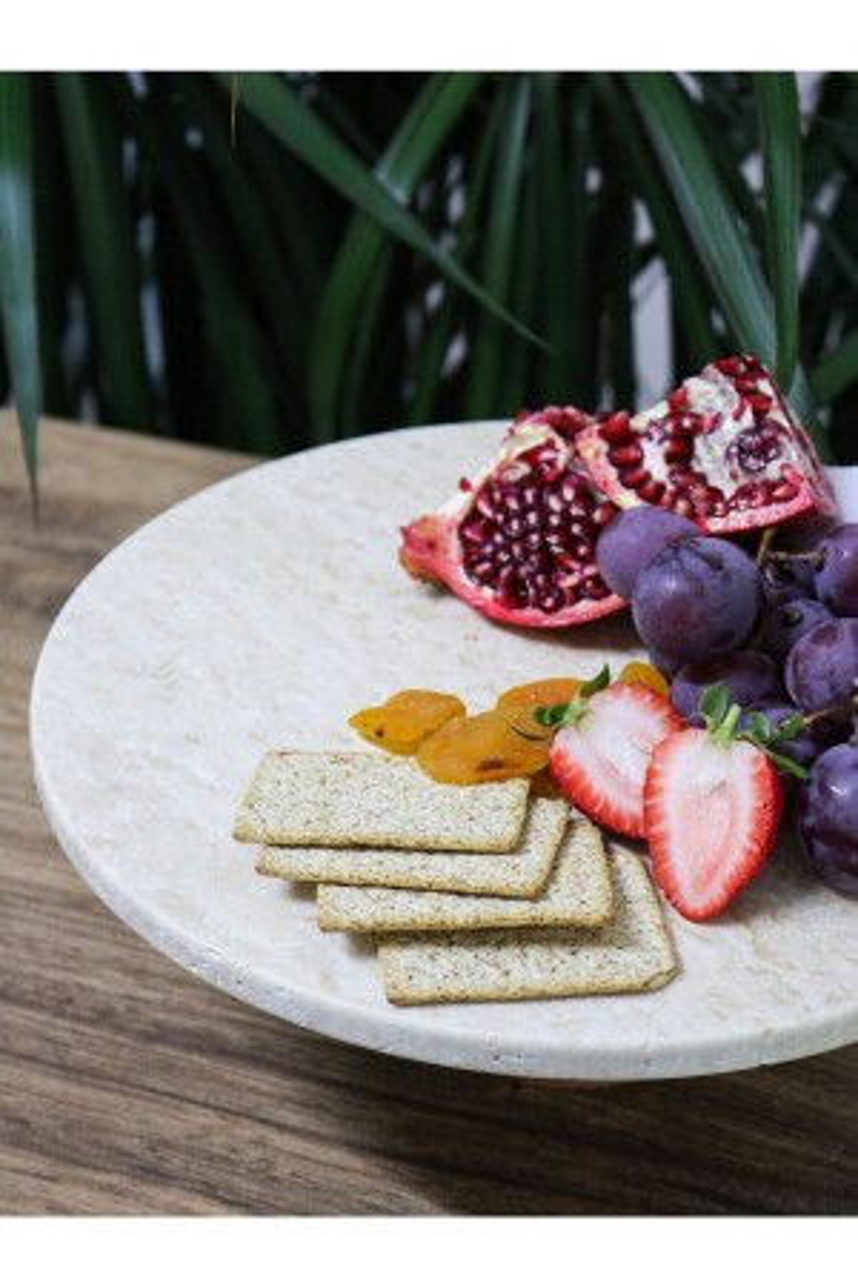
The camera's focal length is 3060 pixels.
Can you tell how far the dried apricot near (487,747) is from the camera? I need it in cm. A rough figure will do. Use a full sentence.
The camera is separated from the dried apricot near (487,747) by 67 centimeters.

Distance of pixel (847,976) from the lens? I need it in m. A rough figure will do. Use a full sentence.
Pixel (847,976) lies at roughly 0.62 meters from the camera.

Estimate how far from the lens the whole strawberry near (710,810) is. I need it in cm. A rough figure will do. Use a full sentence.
From where the picture was taken, the whole strawberry near (710,810) is about 63 centimeters away.

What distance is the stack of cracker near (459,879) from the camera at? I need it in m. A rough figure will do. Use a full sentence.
The camera sees the stack of cracker near (459,879) at a depth of 0.63 meters.

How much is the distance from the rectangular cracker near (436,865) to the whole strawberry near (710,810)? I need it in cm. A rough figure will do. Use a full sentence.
distance from the rectangular cracker near (436,865) to the whole strawberry near (710,810) is roughly 6 centimeters

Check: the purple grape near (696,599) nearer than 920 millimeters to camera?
Yes

